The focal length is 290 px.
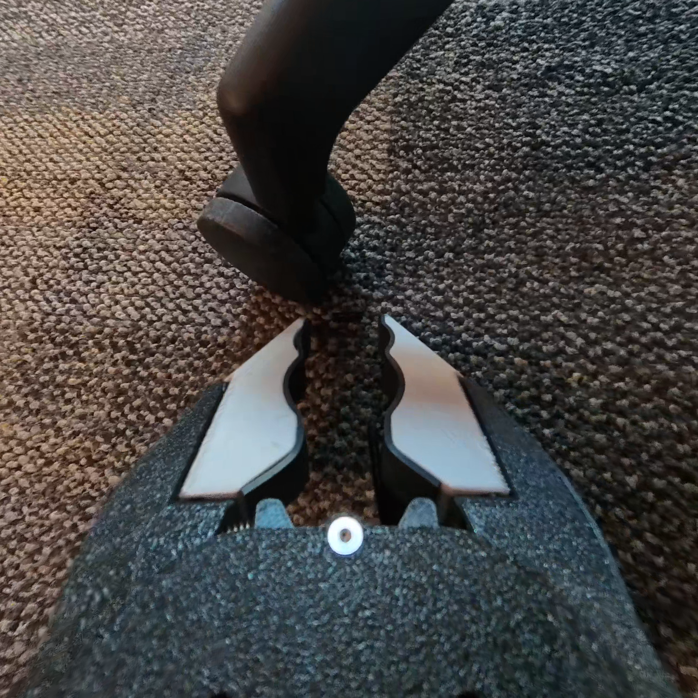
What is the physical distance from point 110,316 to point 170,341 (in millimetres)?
45

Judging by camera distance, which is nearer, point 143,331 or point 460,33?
point 143,331

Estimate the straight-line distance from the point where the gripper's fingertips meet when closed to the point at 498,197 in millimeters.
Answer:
110

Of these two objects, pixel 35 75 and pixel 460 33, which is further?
pixel 35 75

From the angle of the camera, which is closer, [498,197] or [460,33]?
[498,197]

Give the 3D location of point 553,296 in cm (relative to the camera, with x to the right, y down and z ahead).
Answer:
(10.1, -2.6, 14.5)

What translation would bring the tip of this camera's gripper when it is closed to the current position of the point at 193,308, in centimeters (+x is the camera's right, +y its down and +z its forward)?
(-8.8, -0.8, 1.6)

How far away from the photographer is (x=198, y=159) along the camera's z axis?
198 mm

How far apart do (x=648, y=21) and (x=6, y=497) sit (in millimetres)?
458

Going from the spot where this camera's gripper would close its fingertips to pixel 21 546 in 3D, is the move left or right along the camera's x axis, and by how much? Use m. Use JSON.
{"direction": "left", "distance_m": 0.160}

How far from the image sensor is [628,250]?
146 mm

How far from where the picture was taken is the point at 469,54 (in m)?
0.192

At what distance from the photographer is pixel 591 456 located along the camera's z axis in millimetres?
125

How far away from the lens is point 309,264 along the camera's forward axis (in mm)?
125

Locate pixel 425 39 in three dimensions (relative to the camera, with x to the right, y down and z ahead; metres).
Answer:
(0.052, -0.212, 0.201)

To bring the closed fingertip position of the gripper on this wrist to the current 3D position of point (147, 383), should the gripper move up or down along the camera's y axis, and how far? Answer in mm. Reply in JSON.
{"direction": "down", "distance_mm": 34}

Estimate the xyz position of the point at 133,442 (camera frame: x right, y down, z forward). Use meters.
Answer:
(-0.112, 0.048, 0.152)

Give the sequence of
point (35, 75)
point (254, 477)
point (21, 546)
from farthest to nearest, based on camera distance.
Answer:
point (35, 75), point (21, 546), point (254, 477)

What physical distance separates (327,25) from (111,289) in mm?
183

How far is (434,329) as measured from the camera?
148 millimetres

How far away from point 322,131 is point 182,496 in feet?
0.331

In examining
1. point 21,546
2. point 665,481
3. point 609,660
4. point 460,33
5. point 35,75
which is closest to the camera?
point 609,660

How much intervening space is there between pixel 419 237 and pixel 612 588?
6.02 inches

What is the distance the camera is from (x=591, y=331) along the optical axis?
13.8cm

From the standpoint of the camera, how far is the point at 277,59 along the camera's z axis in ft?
0.221

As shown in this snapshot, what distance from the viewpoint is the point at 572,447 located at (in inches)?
5.00
